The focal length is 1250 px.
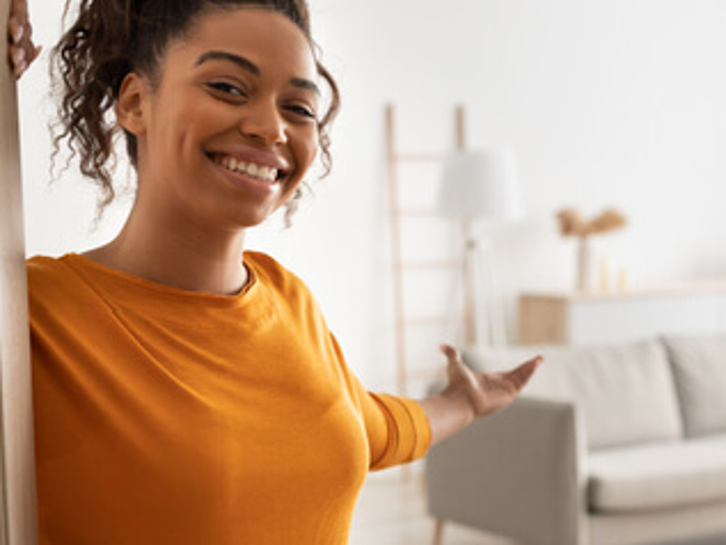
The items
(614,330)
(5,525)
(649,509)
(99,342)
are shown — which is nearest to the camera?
(5,525)

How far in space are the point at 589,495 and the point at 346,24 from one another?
2.61 meters

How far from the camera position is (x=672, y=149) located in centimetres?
699

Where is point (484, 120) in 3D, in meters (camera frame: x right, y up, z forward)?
(0.61, 0.77, 6.28)

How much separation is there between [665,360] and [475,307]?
132cm

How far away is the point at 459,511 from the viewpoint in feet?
14.3

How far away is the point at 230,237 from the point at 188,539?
0.29 m

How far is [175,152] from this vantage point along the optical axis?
1.18 meters

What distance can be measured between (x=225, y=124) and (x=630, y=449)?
3751 millimetres

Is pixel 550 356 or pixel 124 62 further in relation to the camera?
pixel 550 356

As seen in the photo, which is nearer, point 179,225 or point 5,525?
point 5,525

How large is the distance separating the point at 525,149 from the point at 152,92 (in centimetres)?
533

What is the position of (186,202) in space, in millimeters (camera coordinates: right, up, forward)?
(-167, 66, 1182)

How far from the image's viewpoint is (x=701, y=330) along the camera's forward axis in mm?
6471

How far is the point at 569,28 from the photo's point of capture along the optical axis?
6.55 metres

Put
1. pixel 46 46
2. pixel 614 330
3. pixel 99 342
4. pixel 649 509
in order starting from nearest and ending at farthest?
pixel 99 342 < pixel 46 46 < pixel 649 509 < pixel 614 330

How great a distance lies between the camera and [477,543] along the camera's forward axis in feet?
15.4

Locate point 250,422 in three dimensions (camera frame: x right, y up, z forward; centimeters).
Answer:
(-10, -14, 116)

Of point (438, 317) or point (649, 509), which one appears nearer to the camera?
point (649, 509)

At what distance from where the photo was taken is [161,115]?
3.92 feet

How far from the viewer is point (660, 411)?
4872 millimetres

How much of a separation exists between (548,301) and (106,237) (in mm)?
4226

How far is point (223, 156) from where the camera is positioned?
1171mm
